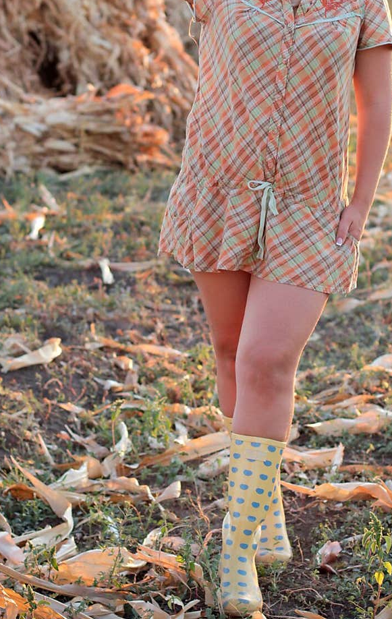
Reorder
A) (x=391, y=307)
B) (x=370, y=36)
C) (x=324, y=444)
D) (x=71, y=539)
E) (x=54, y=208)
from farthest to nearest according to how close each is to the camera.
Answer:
1. (x=54, y=208)
2. (x=391, y=307)
3. (x=324, y=444)
4. (x=71, y=539)
5. (x=370, y=36)

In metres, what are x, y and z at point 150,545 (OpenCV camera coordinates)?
(-0.14, 0.71, 3.09)

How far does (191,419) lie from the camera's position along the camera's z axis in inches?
156

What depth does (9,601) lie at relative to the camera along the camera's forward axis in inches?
101

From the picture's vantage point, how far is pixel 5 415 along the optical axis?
12.7 feet

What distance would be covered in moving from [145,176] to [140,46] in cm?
142

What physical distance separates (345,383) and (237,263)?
1.85m

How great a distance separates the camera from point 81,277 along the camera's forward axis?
539 centimetres

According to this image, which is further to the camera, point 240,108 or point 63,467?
point 63,467

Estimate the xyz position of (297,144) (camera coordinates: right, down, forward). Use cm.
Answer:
(27, -43, 261)

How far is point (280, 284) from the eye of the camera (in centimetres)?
259

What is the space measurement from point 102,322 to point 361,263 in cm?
174

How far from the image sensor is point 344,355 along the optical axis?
4.69 m

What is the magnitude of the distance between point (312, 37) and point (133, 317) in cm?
254

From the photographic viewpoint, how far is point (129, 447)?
3683 millimetres

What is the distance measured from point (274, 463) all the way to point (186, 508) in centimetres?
83

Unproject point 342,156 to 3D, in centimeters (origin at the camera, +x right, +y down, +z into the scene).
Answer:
(40, -42, 271)

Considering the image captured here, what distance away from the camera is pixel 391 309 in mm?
5161

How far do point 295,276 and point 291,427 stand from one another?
1.43 m

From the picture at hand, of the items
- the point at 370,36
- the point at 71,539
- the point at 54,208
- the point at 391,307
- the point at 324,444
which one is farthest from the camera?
the point at 54,208

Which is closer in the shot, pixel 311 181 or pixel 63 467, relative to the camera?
pixel 311 181

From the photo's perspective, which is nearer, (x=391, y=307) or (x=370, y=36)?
(x=370, y=36)

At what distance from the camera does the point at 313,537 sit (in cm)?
324
